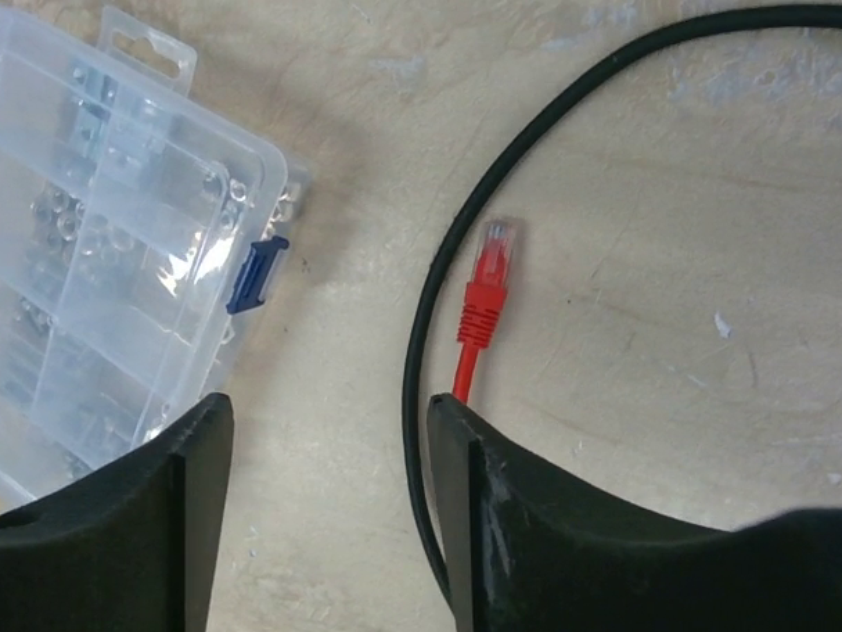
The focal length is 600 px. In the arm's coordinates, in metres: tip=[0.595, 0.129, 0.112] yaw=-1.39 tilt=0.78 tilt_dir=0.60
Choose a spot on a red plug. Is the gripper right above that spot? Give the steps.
Red plug: pixel (486, 291)
Where the gripper would land: (416, 386)
Gap right in the picture ≈ 0.027 m
Gap up in the picture ≈ 0.037 m
Picture right, in the arm's axes = (cos(yaw), sin(yaw)) = (cos(-1.39), sin(-1.39)) = (0.180, -0.984)
Picture up, in the arm's axes = (-sin(yaw), cos(yaw)) = (0.984, 0.180)
Move = gap right × picture right + gap up × picture up = 0.027 × (0.180, -0.984) + 0.037 × (0.984, 0.180) = (0.041, -0.020) m
Target = tip + move = (0.595, 0.129) + (0.041, -0.020) = (0.636, 0.109) m
Distance to move = √(0.041² + (-0.020)²) = 0.046 m
Lined up (within 0.02 m)? 0.046 ≥ 0.02, so no
